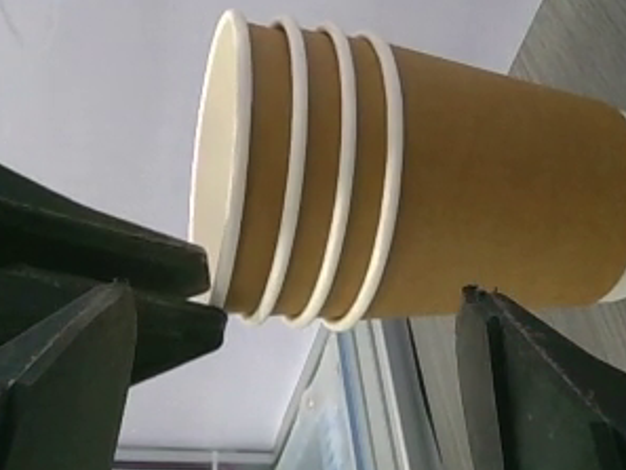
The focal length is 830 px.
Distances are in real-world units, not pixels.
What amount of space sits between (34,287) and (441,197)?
10.0 centimetres

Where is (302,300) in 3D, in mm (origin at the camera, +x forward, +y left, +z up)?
(213, 3, -17)

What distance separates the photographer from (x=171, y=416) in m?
0.669

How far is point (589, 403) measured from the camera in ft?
0.301

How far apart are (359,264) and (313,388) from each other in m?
0.403

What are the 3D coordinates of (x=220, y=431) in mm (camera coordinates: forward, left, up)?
(690, 77, -162)

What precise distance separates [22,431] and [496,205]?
0.485ft

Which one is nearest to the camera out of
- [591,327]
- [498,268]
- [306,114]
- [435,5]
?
[306,114]

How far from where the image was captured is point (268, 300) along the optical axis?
210 millimetres

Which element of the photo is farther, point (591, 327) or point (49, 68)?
point (49, 68)

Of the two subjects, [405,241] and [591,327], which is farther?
[591,327]

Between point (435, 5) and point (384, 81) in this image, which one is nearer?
point (384, 81)

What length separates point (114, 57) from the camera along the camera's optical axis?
415 mm

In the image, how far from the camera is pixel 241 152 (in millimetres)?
192

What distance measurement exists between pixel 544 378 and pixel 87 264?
4.84 inches

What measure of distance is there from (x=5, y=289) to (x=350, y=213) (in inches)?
3.22

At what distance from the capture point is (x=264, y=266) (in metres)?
0.203

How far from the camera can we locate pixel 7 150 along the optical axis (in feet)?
1.485

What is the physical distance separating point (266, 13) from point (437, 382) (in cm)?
19.7

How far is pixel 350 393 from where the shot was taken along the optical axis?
0.515 meters

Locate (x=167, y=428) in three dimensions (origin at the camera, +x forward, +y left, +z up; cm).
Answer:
(68.2, 11.9, -15.9)

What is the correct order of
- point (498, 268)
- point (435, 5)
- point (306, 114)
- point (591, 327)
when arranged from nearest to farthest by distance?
1. point (306, 114)
2. point (498, 268)
3. point (591, 327)
4. point (435, 5)

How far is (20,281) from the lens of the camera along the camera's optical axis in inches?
6.57
